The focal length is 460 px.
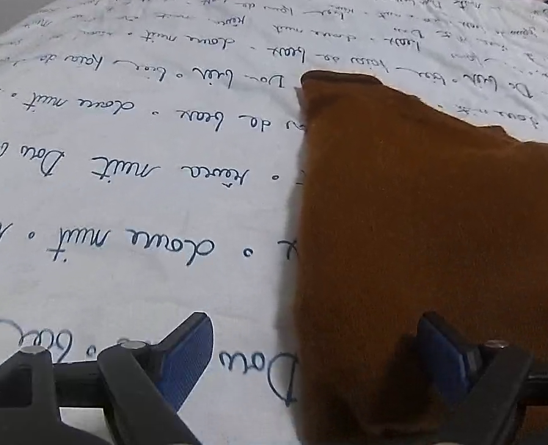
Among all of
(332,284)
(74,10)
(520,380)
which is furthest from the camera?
(74,10)

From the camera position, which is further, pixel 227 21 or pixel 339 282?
pixel 227 21

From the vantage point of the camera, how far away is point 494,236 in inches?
7.88

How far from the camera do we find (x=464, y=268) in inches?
7.40

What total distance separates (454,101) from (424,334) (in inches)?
12.61

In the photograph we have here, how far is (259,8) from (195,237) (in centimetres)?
38.0

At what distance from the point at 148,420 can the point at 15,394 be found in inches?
1.33

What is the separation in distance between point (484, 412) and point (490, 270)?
5.21 inches

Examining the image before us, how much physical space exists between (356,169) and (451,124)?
104 mm

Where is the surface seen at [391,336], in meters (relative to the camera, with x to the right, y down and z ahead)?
(0.043, 0.043, 0.163)

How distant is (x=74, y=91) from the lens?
0.340m

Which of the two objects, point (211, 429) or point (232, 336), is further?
point (232, 336)

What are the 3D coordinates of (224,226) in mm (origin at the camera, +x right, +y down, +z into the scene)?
(-27, 2, 250)

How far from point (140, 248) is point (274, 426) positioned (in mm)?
117

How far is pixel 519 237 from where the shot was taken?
198 mm

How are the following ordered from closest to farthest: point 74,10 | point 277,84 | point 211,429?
1. point 211,429
2. point 277,84
3. point 74,10

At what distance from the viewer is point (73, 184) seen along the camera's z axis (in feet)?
0.879

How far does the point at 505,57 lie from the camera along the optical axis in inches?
19.35

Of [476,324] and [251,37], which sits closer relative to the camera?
[476,324]

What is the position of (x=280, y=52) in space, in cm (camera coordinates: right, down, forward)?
(0.5, -16.5, 42.2)

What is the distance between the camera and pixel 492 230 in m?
0.203

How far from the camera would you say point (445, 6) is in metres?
0.600

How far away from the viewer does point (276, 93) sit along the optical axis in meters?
0.360
